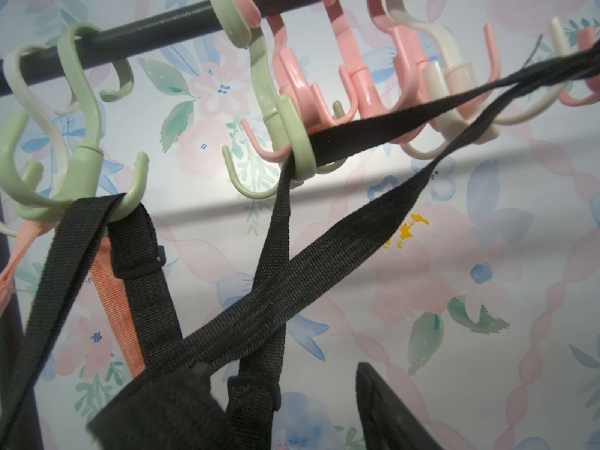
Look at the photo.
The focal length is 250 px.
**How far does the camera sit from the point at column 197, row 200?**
Roughly 37.8 centimeters.

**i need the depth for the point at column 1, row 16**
Roughly 36.9 centimeters.

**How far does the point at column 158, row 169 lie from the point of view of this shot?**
Roughly 37.8 centimeters.

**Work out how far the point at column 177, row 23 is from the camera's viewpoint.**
Roughly 16.2 centimeters.

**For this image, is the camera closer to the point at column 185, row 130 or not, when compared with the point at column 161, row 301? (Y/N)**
N.

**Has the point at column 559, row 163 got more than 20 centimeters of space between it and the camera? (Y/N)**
Y.

